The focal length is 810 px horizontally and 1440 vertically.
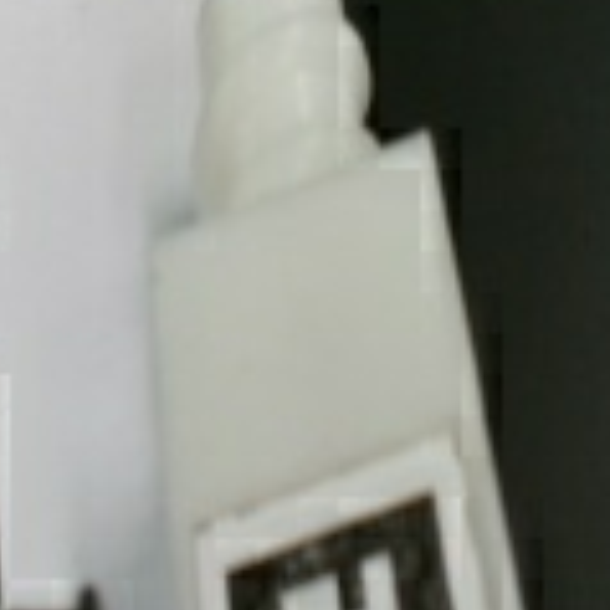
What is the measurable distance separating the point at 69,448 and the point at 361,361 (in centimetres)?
5.0

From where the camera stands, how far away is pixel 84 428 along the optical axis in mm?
113

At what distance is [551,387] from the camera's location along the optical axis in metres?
0.11

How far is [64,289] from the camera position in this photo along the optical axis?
0.392ft

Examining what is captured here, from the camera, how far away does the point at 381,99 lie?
0.403 feet

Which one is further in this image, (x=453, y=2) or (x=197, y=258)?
(x=453, y=2)

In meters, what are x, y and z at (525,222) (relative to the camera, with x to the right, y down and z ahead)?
(0.031, -0.007, 0.114)

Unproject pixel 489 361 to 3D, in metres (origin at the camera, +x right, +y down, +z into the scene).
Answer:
(0.025, 0.004, 0.109)

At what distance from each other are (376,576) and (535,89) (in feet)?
0.20

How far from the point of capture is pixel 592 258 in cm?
11.2

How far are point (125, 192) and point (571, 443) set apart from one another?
67 mm

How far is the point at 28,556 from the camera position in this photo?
10.8 cm

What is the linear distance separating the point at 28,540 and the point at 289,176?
1.89 inches

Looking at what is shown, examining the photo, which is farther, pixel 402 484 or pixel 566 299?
pixel 566 299

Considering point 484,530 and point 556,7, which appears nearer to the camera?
point 484,530

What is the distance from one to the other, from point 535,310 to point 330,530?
46mm

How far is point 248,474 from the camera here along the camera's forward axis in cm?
7.9

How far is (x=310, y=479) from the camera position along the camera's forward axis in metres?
0.08

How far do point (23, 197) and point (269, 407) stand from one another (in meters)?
0.06

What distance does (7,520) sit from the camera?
110mm

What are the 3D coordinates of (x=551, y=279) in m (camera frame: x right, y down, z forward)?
(0.034, -0.002, 0.111)
